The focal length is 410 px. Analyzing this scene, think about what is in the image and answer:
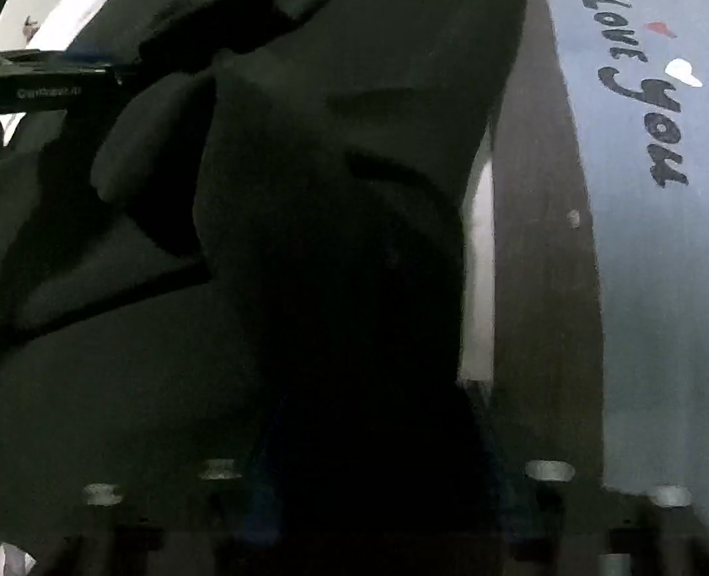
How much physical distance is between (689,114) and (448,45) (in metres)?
0.13

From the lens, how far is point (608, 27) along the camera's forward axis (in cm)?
16.3

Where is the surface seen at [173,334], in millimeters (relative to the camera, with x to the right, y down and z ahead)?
(-81, 21, 169)

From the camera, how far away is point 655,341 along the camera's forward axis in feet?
0.40

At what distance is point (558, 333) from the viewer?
132 mm

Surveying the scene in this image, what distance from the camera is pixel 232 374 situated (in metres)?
0.15

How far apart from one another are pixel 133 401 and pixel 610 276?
20.7cm

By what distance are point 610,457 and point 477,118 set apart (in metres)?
0.15

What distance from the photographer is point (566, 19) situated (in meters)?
0.17

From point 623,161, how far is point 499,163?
0.06 metres

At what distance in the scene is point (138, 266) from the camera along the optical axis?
184mm

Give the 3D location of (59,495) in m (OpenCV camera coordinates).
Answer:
(-0.163, 0.113, 0.160)

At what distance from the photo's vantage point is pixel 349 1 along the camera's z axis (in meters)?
0.21

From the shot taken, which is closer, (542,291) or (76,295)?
(542,291)

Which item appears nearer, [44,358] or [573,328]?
[573,328]

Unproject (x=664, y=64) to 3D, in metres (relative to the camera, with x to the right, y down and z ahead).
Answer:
(0.164, -0.120, 0.149)

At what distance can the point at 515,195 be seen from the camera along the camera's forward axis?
0.499 ft

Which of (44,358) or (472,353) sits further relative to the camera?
(44,358)

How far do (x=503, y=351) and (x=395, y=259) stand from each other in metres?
0.05

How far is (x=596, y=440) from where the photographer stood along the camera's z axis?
0.12 meters
